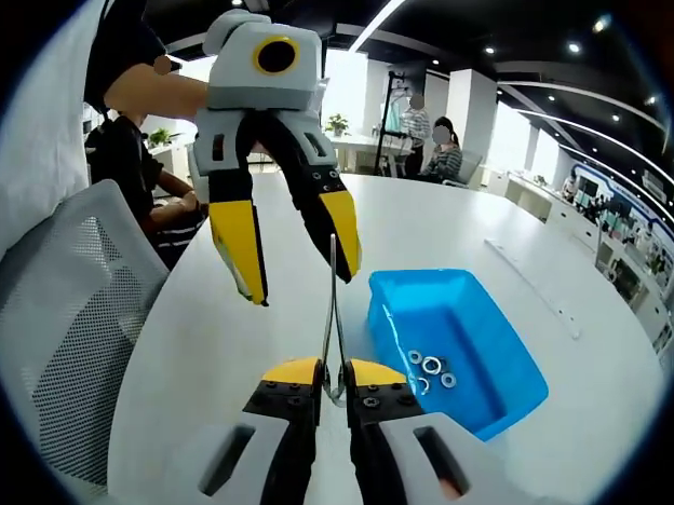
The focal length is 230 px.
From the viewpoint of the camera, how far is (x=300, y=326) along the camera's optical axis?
211 mm

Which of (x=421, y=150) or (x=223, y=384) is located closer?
(x=223, y=384)

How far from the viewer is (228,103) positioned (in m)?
0.11

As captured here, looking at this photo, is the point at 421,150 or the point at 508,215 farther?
the point at 421,150

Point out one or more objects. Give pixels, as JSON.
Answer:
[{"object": "tweezers", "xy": [333, 286]}]

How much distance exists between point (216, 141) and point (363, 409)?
0.15 m

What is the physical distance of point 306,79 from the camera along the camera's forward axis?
120 millimetres

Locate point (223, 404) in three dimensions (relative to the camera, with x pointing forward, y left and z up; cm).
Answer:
(13.1, 8.8, -11.7)

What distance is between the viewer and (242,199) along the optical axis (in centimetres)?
9.9

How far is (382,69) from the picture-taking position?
3.18 metres

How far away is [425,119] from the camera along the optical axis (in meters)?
2.04

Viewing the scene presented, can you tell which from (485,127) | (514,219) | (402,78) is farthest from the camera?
(485,127)

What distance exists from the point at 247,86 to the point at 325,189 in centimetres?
8.7

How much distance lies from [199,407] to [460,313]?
0.27 metres

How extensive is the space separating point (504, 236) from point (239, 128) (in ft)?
1.95

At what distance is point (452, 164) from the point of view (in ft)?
6.17

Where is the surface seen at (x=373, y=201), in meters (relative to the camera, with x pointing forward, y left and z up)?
(0.534, -0.087, 0.123)

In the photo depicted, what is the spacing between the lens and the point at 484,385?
15.3 centimetres
